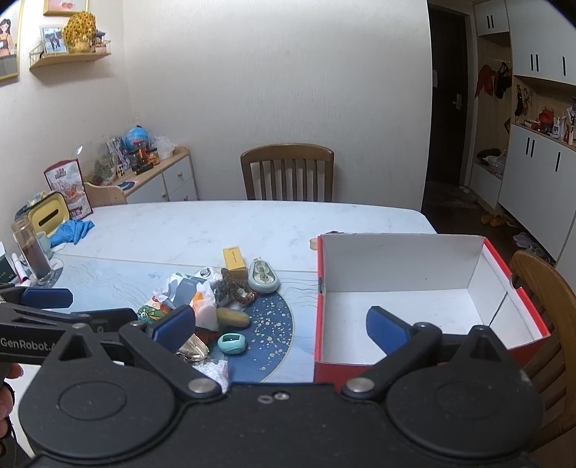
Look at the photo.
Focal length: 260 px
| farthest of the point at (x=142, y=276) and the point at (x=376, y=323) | The point at (x=142, y=276) |
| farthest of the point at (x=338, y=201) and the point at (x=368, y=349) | The point at (x=338, y=201) |
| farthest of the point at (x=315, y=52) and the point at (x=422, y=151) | The point at (x=422, y=151) |
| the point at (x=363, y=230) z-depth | 0.595 m |
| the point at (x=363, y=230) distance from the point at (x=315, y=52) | 0.979 m |
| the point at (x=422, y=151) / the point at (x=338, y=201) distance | 0.543 m |
